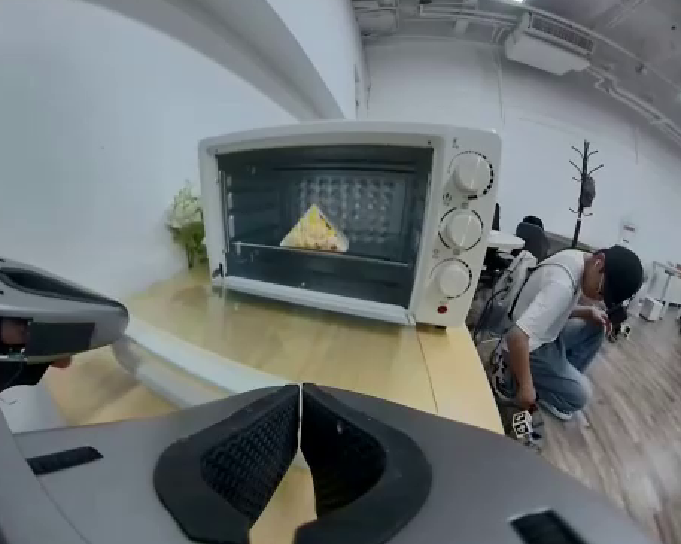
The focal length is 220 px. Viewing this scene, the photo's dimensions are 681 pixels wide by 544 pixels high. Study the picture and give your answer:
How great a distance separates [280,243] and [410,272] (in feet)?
0.69

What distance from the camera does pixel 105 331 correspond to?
8.4 cm

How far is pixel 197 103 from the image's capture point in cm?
42.5

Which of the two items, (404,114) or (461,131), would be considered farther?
(404,114)

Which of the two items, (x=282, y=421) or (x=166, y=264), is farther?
(x=166, y=264)

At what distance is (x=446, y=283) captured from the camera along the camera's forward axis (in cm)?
27.9

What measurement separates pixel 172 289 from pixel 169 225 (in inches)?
6.33

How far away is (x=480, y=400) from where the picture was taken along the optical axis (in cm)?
21.2

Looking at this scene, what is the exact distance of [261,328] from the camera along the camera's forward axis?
11.76 inches

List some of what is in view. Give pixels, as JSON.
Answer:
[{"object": "oven", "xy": [356, 218]}]

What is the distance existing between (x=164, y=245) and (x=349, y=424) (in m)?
0.54

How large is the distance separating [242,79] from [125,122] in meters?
0.48

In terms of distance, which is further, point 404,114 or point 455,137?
point 404,114

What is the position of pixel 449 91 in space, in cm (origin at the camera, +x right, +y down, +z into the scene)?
(141.8, -217.6, 228.2)

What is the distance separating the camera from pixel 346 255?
0.34m

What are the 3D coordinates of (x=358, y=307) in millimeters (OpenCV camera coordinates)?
(27, 52, 330)

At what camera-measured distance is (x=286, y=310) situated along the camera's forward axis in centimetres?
34.9

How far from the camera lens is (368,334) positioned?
12.28 inches
